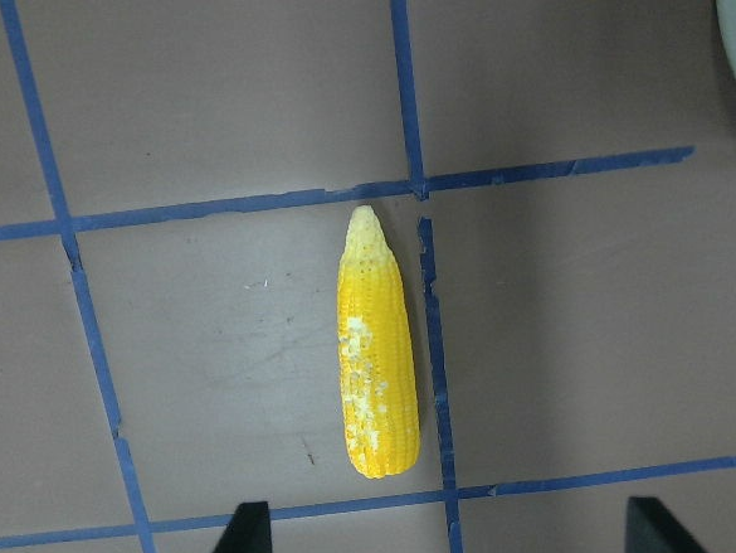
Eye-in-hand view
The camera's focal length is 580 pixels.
Q1. please estimate depth for the corn
Use m. Just the number.
A1. 0.382

Q2. Sideways, where's the corn compared to the fingertips in m? Just the number. Use signs: + is right.
A2. -0.027

